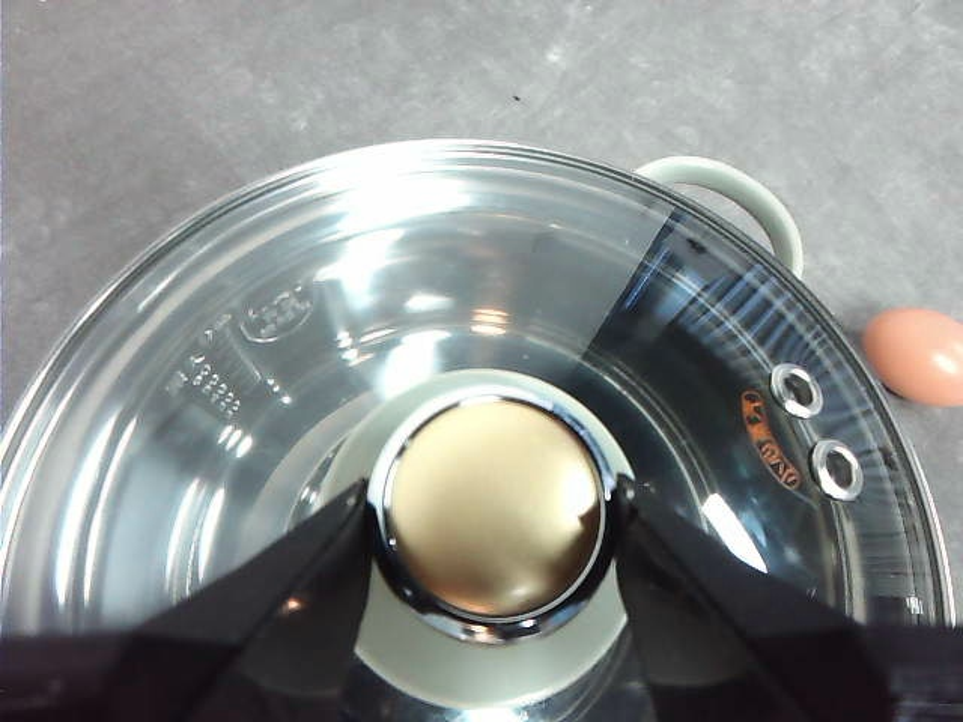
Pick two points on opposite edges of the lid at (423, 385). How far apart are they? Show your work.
True size ≈ 22.5 cm
Endpoints: (30, 390), (870, 380)
Size in pixels = √((870 - 30)² + (390 - 380)²) = 840 px
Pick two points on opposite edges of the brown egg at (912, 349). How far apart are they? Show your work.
True size ≈ 4.4 cm
Endpoints: (912, 309), (912, 399)
Size in pixels = 399 - 309 = 90 px
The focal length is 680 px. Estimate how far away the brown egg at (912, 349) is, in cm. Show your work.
Distance from the camera = focal length · true size / size in pixels = 680 · 4.4 / 90 = 33.2 cm
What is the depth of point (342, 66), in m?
0.39
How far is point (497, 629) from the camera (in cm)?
11.0
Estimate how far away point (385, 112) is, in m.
0.39
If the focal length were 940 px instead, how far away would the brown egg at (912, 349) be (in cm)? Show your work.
Distance from the camera = focal length · true size / size in pixels = 940 · 4.4 / 90 = 46.0 cm
